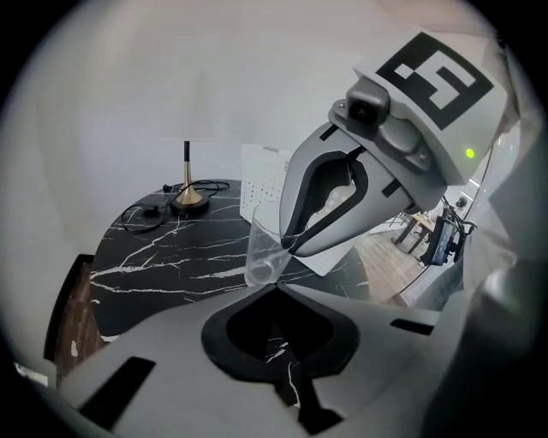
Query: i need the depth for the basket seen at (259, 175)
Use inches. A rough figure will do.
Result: I'd say 12 in.
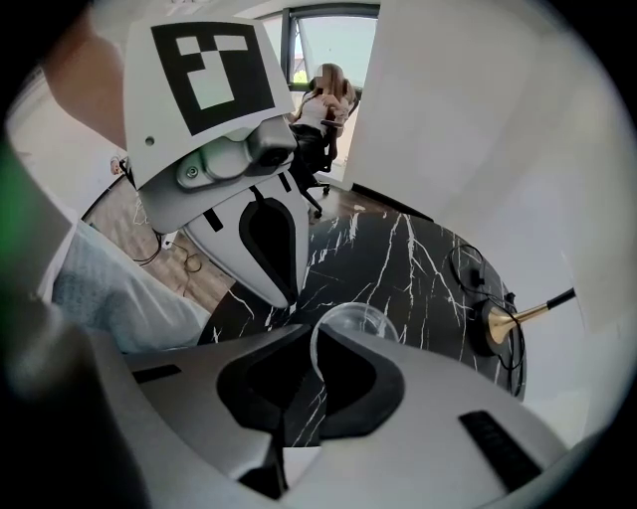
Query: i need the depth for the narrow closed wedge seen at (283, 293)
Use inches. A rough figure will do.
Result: I'd say 5 in.
